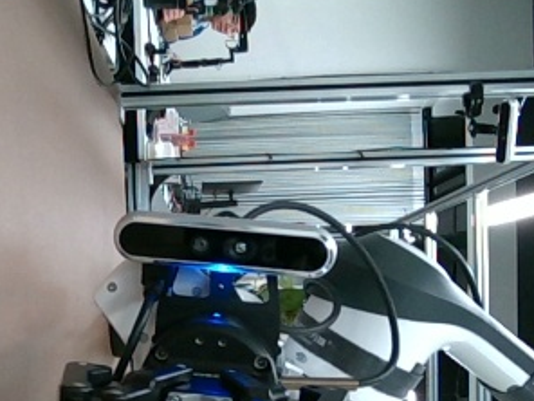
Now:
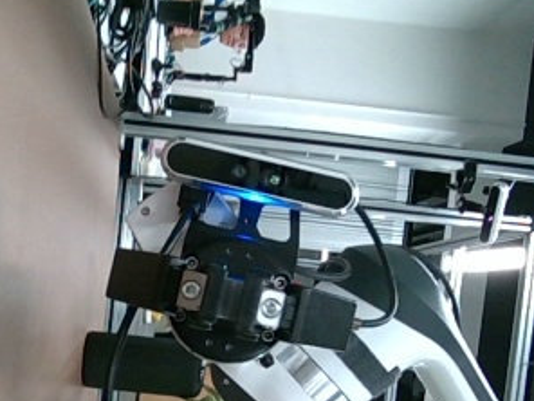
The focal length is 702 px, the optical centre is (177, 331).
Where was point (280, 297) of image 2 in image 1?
moved
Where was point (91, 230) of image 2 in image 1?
[100, 201]
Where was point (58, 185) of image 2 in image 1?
[57, 139]
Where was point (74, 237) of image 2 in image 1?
[83, 199]
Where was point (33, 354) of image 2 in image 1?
[53, 305]
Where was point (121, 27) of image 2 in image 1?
out of view
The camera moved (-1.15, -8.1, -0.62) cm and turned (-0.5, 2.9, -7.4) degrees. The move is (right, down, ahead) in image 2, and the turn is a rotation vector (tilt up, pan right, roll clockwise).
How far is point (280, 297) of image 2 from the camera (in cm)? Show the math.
In image 1: it moved, so can't triangulate
Depth ≈ 33.8 cm
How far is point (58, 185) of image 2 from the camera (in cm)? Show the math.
In image 1: (57, 139)
Lens distortion: small
With the camera's turn undone = (57, 139) rotated by (0.5, -2.9, 7.4) degrees = (46, 114)
Disparity in y = 114 - 185 = -71 px
Pixels from centre = 114 - 331 = -217 px
Depth = (focal length * move down - pixels from centre * move ahead) / disparity = (702 * (-8.1) - (-217) * (-0.62)) / (-71) = (-5686.2 - 134.54) / (-71) = -5820.74 / (-71) = 82.0 cm
